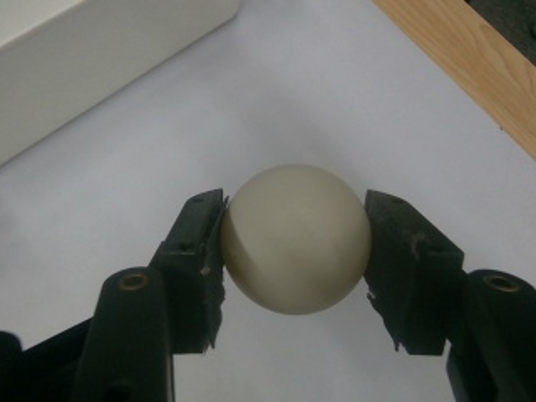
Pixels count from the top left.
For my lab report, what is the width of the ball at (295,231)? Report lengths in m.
0.037
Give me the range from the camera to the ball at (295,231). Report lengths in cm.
8.8
